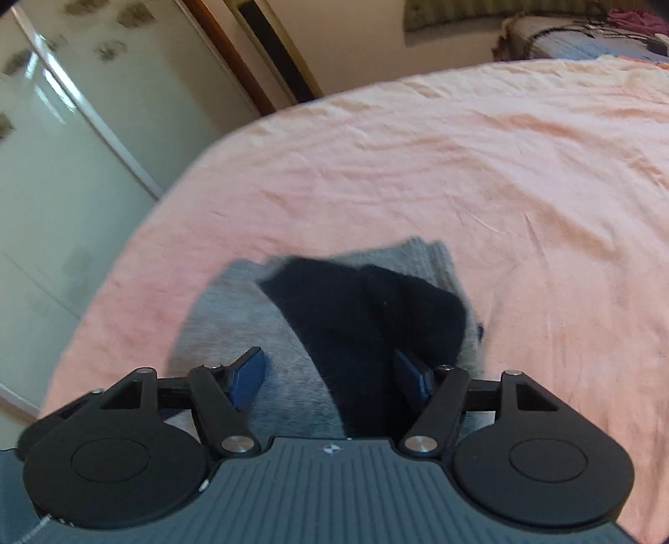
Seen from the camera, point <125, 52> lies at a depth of 0.690 meters.
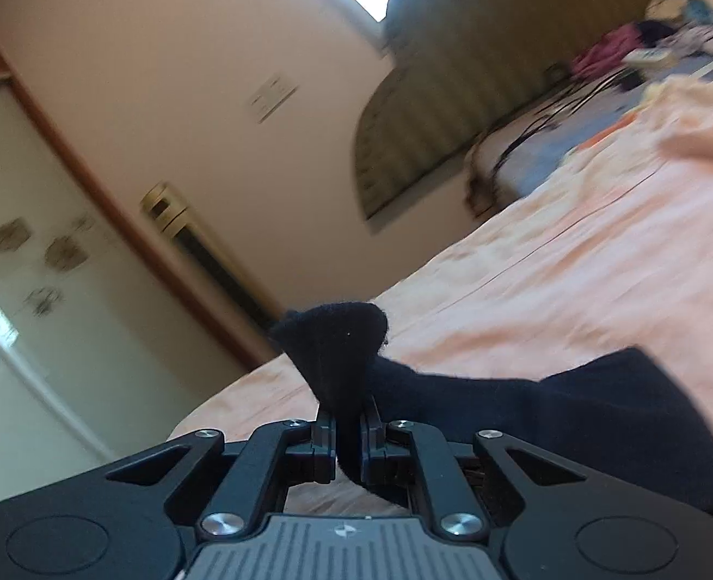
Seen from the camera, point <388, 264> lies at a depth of 1.388 meters.
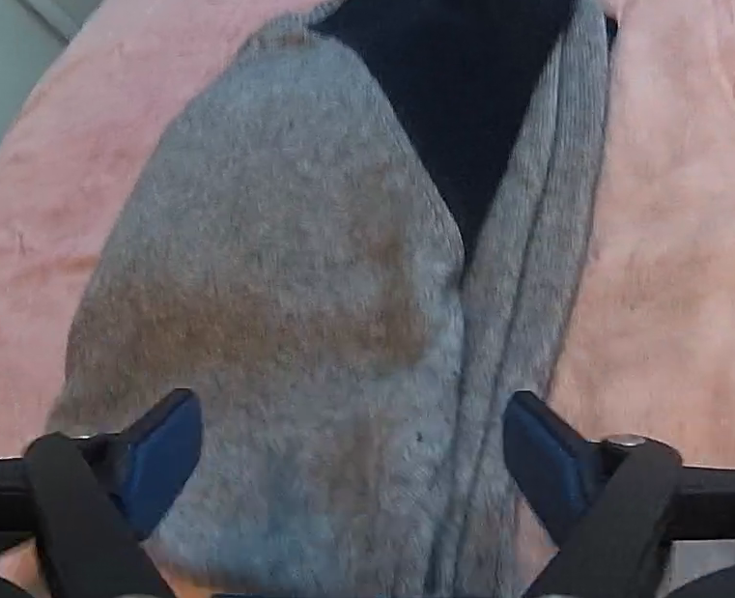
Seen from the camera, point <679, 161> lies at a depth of 0.204 meters.
